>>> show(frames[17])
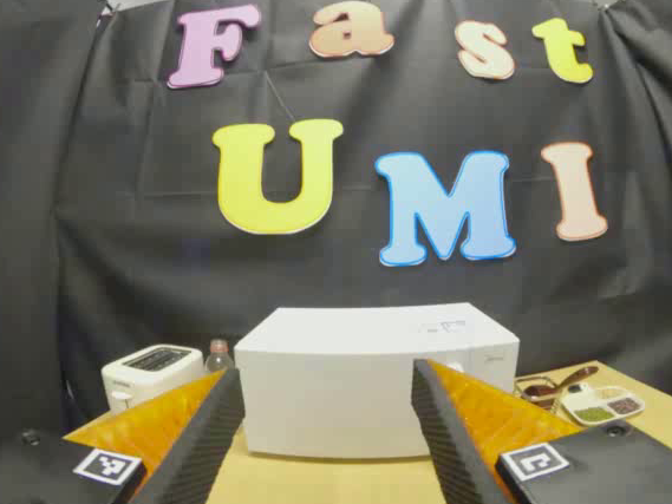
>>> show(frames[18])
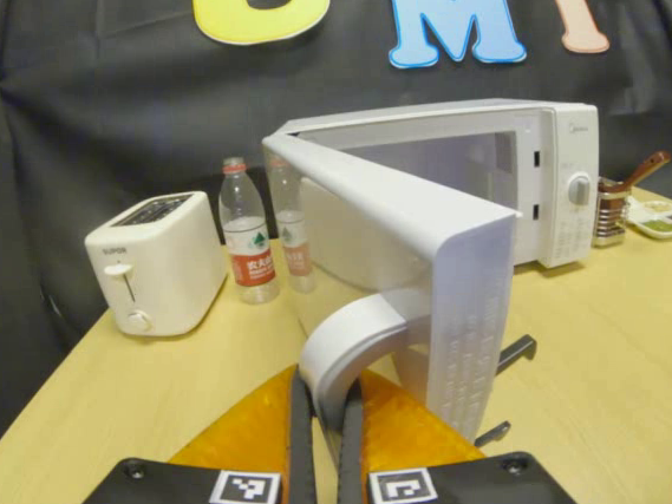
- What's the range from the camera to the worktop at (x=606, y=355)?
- 32.4 centimeters or so.
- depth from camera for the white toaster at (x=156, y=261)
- The depth is 43.8 centimeters.
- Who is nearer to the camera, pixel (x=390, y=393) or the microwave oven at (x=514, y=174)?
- Pixel (x=390, y=393) is closest.
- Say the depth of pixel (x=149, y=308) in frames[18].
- Roughly 45.9 centimeters.
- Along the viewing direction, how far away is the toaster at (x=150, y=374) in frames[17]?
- The camera is 60.1 centimeters from the toaster at (x=150, y=374) in frames[17].
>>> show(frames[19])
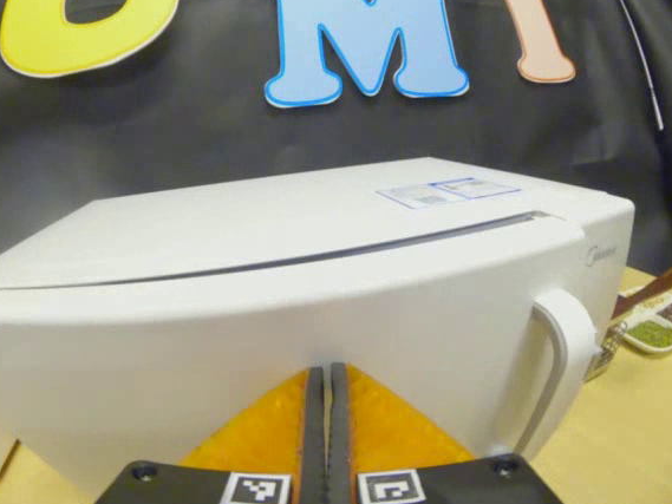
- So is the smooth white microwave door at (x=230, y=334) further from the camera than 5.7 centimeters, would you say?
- yep
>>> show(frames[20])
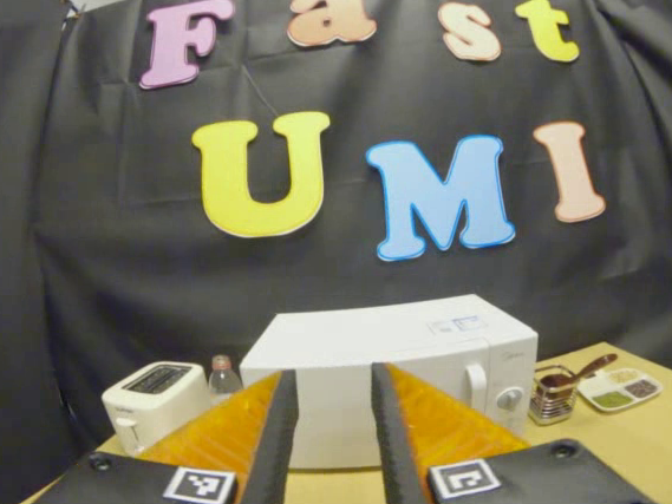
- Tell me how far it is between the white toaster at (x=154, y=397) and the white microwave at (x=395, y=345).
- About 41.8 centimeters.
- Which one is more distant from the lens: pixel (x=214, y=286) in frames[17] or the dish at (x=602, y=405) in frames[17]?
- The more distant is pixel (x=214, y=286) in frames[17].
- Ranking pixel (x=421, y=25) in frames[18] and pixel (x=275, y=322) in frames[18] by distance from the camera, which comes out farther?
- My answer is pixel (x=421, y=25) in frames[18].
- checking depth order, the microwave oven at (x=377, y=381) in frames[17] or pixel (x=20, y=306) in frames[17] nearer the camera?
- The microwave oven at (x=377, y=381) in frames[17].
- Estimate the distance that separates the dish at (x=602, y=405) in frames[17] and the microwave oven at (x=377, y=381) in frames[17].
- Around 52.4 centimeters.
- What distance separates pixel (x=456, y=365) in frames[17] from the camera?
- Its depth is about 52.7 centimeters.
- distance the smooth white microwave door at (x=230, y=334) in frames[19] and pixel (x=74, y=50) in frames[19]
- It comes to 51.1 centimeters.
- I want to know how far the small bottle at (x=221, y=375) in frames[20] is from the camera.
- The depth is 63.4 centimeters.
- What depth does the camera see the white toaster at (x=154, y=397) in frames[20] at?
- Roughly 55.8 centimeters.
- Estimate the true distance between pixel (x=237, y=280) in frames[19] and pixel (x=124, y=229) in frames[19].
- Around 13.4 centimeters, point to point.
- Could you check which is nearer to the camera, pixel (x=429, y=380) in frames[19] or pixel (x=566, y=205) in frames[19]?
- Pixel (x=429, y=380) in frames[19] is the nearer one.
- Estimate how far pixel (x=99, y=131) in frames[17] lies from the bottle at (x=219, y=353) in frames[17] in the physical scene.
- Looks like 80.7 centimeters.
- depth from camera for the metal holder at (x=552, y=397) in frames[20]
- It's about 55.7 centimeters away.
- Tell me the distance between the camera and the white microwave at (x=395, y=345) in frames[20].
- About 54.1 centimeters from the camera.
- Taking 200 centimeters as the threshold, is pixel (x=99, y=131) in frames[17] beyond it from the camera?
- nope
